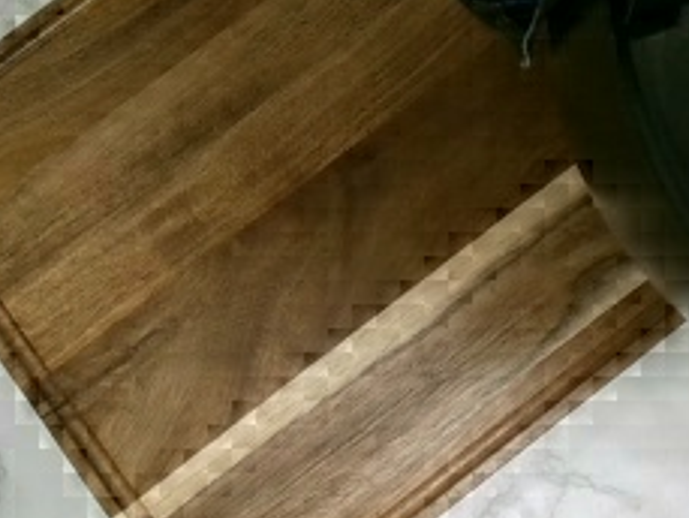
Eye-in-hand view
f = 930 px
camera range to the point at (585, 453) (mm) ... 440
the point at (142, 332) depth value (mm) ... 455
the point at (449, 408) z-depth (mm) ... 440
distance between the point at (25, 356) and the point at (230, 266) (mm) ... 109
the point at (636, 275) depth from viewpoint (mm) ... 439
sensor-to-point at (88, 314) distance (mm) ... 458
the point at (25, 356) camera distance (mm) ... 460
